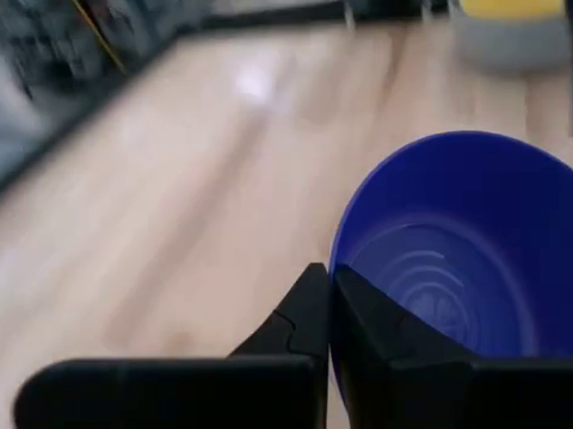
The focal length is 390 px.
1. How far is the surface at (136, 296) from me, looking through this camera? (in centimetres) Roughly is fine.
30 cm
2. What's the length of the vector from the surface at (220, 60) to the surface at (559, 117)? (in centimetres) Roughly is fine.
47 cm
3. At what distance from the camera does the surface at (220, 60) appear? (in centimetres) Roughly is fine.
61 cm
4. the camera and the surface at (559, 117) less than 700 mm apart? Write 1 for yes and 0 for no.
1
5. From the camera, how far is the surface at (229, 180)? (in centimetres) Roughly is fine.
38 cm
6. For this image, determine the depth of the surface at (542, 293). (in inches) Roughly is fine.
5 in
